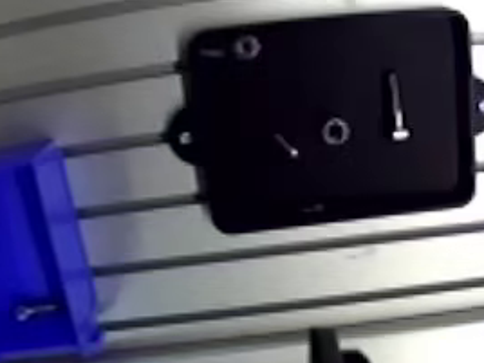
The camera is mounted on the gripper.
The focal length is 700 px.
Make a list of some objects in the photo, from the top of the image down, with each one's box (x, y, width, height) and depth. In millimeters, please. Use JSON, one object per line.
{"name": "small metal screw", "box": [233, 34, 29, 27], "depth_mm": 468}
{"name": "small metal screw", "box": [321, 117, 31, 29], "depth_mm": 492}

